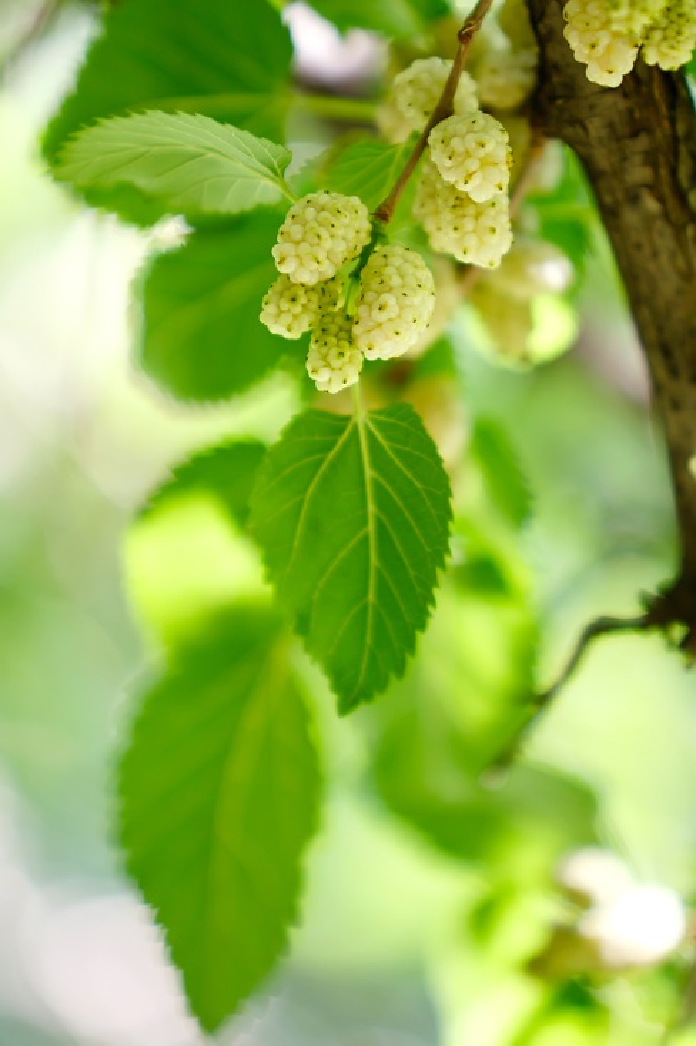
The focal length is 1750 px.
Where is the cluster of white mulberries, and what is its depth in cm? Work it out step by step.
Location: (455, 164)
Opposite edges: (418, 59), (491, 267)
Span in pixels = sqrt((491 - 418)**2 + (267 - 59)**2) = 220 px
True span ~ 3.6 cm
Depth = focal length * true span / span in pixels = 1750 * 3.6 / 220 = 28.6 cm
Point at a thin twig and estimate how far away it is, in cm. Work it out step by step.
Location: (561, 682)
Opposite edges: (487, 775), (642, 614)
Span in pixels = sqrt((642 - 487)**2 + (775 - 614)**2) = 223 px
True span ~ 4.8 cm
Depth = focal length * true span / span in pixels = 1750 * 4.8 / 223 = 37.7 cm
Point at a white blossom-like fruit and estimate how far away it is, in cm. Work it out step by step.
Location: (392, 303)
Opposite edges: (380, 358), (405, 247)
Span in pixels = sqrt((405 - 380)**2 + (358 - 247)**2) = 114 px
True span ~ 1.8 cm
Depth = focal length * true span / span in pixels = 1750 * 1.8 / 114 = 27.6 cm
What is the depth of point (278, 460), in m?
0.302
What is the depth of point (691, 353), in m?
0.330
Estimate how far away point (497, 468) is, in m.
0.414
